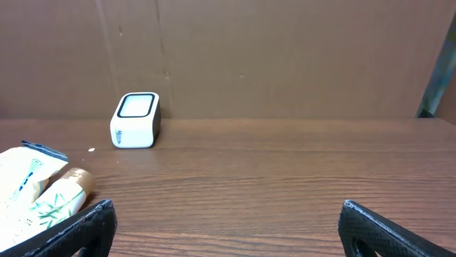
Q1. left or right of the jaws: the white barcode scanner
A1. Left

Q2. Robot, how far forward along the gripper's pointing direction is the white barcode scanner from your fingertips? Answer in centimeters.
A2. 38.2 centimetres

